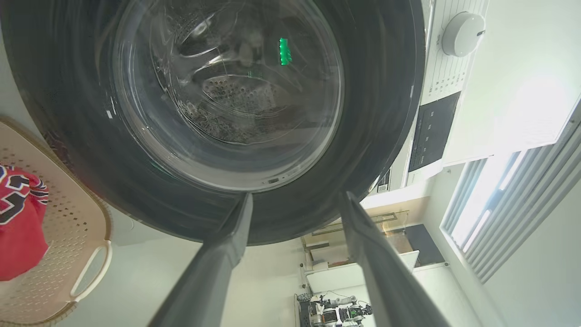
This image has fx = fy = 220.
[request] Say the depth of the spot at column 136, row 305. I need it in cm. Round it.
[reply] 58
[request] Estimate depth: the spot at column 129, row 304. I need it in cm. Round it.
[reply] 55
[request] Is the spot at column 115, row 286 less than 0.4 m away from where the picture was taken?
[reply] No.
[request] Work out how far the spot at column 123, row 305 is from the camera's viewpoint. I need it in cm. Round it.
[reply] 54
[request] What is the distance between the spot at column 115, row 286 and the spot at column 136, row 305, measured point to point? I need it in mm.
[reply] 90
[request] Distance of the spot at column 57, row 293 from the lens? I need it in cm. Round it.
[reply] 29
